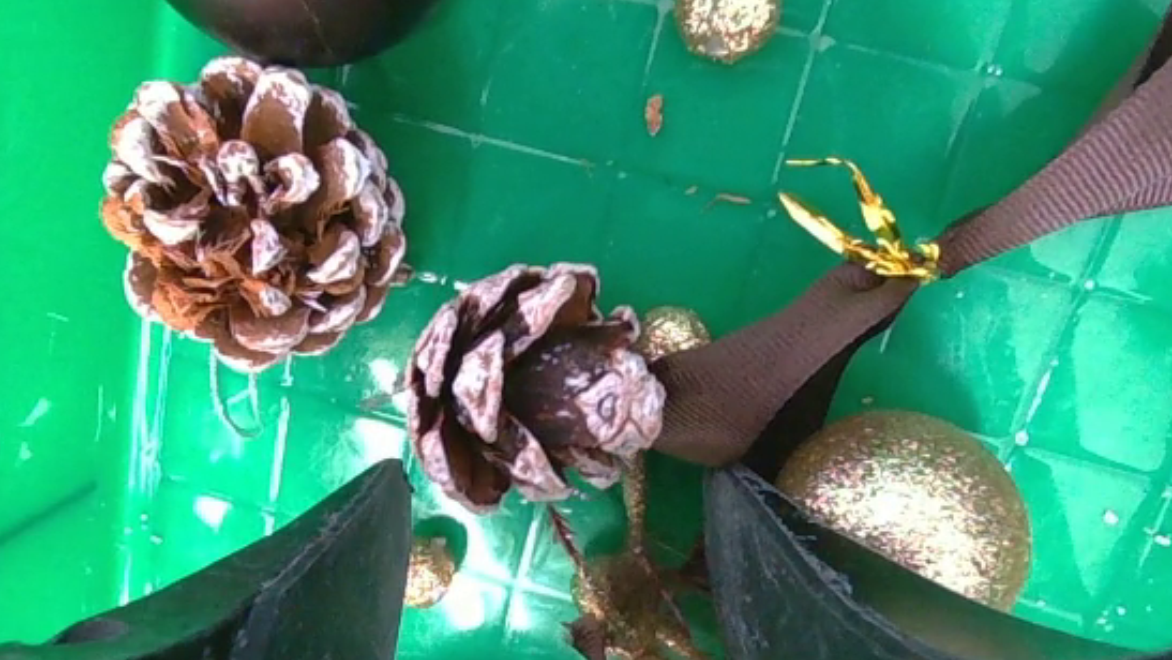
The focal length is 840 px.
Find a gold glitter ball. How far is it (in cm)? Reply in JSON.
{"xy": [911, 487], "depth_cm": 11.3}
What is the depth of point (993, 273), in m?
0.135
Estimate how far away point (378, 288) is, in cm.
13.4
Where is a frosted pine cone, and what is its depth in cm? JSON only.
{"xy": [256, 208], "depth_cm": 11.8}
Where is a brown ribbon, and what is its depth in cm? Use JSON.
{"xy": [1164, 148], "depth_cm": 11.3}
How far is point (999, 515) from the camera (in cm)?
11.2
